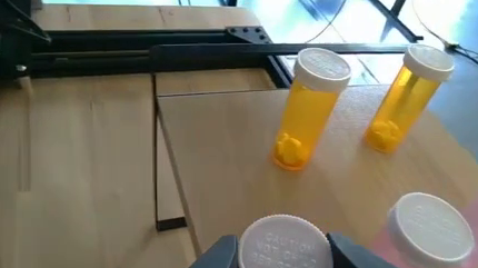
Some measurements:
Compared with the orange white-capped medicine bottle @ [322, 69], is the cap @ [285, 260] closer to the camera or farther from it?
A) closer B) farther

A) closer

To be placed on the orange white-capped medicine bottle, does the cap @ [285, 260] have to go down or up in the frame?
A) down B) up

B) up

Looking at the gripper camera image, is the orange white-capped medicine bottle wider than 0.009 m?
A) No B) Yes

B) Yes

